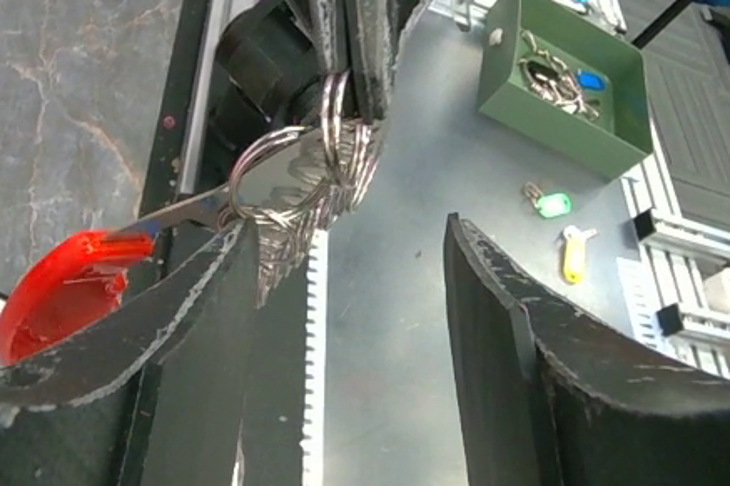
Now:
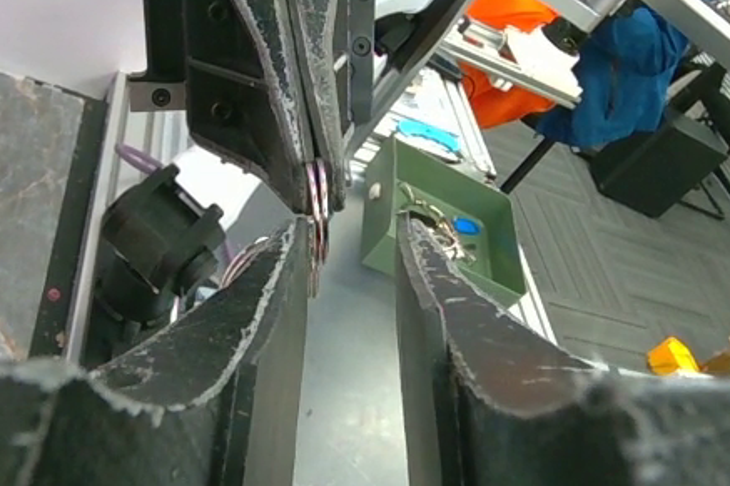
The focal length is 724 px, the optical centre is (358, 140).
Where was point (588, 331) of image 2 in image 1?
[702, 206]
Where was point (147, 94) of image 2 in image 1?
moved
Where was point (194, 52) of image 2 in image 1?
moved
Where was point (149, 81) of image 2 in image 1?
moved
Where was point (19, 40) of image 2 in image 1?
out of view
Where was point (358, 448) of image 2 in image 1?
hidden
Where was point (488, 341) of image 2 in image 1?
on the gripper
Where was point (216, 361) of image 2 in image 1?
on the gripper
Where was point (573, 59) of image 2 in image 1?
out of view
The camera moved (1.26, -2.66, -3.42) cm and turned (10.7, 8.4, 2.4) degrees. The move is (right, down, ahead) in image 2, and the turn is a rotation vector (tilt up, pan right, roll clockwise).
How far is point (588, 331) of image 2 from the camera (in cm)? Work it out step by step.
Match in image 1: (702, 206)
Lens distortion: small
Without the rotation = (702, 206) rotated by (-10.7, -8.4, -2.4) degrees = (593, 326)
Shift in x = 593 - 588 = 5 px, too small to triangulate
Estimated depth ~ 243.5 cm
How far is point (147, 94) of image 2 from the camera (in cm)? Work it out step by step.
Match in image 1: it moved, so can't triangulate
Estimated depth ~ 23.2 cm
